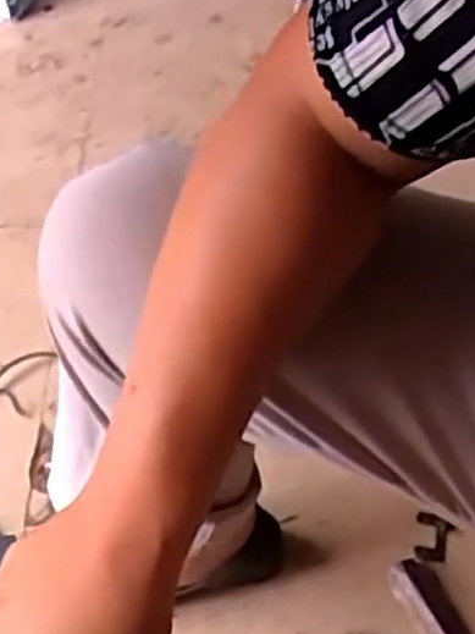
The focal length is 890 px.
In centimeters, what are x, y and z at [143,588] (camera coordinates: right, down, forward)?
(-3.8, 11.0, 36.6)

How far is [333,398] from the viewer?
0.465m

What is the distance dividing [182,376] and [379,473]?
0.180 meters

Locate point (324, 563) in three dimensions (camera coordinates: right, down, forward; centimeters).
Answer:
(8.1, 23.0, 84.3)

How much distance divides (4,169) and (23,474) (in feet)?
1.477

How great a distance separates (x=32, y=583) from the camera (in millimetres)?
381

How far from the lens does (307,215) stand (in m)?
0.373

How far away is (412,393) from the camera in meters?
0.469

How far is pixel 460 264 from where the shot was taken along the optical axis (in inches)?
19.39

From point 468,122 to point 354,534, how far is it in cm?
58.8

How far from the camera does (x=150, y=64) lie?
126.1 cm

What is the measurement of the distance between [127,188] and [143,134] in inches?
30.44

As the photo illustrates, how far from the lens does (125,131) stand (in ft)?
3.949

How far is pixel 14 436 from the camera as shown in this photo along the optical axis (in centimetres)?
93.5

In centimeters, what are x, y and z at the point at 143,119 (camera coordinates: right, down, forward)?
(-13.1, -27.6, 121.7)

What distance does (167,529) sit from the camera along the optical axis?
0.368 metres
